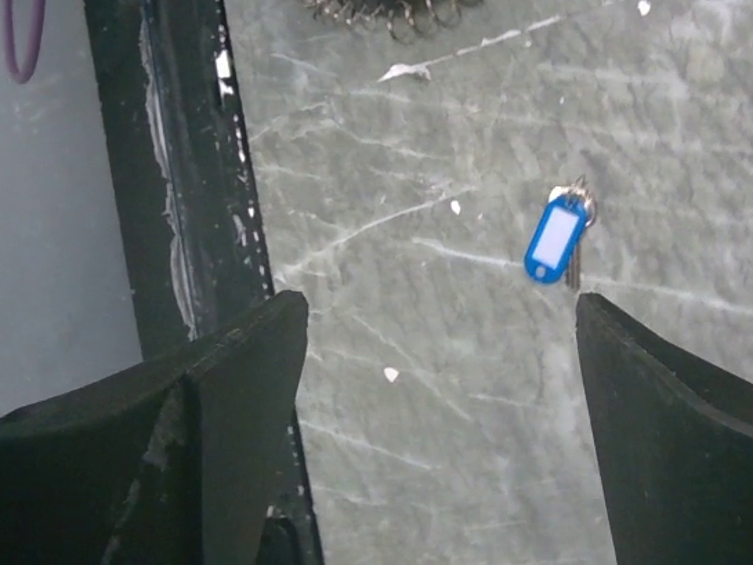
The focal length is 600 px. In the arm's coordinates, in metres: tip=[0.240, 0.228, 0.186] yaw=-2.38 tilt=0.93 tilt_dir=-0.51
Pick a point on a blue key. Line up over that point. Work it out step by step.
Blue key: at (561, 220)
Going straight down, the gripper lands at: (577, 268)
Gap right in the picture ≈ -0.008 m
Gap up in the picture ≈ 0.025 m
Picture right, in the arm's axes = (cos(yaw), sin(yaw)) = (cos(-2.38), sin(-2.38)) = (-0.724, -0.690)
Picture up, in the arm's axes = (-sin(yaw), cos(yaw)) = (0.690, -0.724)
Move = gap right · picture right + gap up · picture up = -0.008 · (-0.724, -0.690) + 0.025 · (0.690, -0.724) = (0.023, -0.013) m
Target = tip + move = (0.240, 0.228) + (0.023, -0.013) = (0.263, 0.215) m
Length of the move = √(0.023² + (-0.013)²) = 0.026 m
Lined up before the move (within 0.02 m)? 0.026 ≥ 0.02, so no
